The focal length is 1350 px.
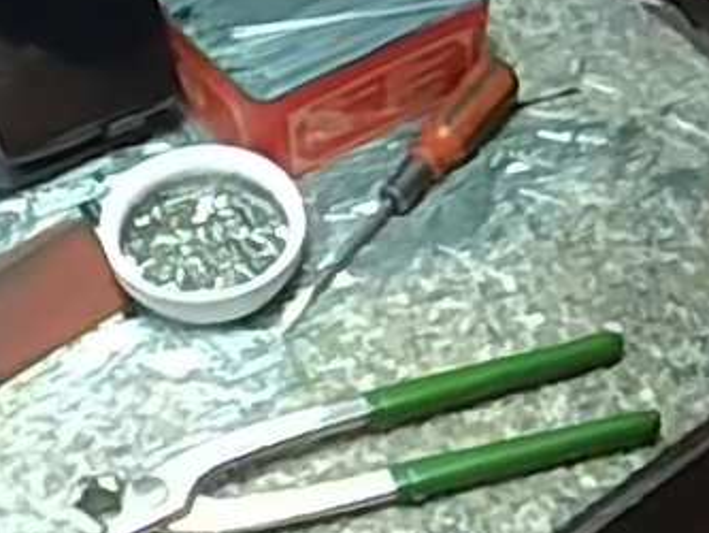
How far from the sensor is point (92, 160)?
559 mm

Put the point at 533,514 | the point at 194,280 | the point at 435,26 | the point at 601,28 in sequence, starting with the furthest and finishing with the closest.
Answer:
1. the point at 601,28
2. the point at 435,26
3. the point at 194,280
4. the point at 533,514

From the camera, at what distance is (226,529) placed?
45.6cm

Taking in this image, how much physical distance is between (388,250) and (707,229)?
5.19 inches

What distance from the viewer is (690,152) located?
0.574 metres

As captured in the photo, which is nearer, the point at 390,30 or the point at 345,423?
the point at 345,423

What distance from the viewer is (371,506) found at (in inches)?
18.10

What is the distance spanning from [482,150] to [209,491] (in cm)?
19.3

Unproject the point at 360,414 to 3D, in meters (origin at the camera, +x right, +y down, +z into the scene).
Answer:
(0.002, 0.052, 0.473)

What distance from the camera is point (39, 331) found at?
1.668ft

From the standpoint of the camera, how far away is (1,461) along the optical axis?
475 millimetres

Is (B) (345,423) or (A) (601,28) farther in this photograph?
(A) (601,28)

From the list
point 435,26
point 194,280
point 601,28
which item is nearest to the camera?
point 194,280

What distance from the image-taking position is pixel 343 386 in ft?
1.628

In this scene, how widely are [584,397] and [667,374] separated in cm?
3.4

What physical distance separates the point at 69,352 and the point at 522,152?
205 mm

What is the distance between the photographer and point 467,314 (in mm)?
518

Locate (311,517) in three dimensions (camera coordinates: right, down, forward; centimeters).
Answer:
(-1.5, 8.5, 46.0)

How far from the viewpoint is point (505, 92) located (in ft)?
1.869

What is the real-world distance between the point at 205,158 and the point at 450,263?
10.4cm

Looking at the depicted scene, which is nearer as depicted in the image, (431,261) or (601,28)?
(431,261)

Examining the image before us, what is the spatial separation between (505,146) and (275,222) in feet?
0.368

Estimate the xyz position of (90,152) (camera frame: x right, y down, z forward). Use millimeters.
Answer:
(-106, -46, 557)
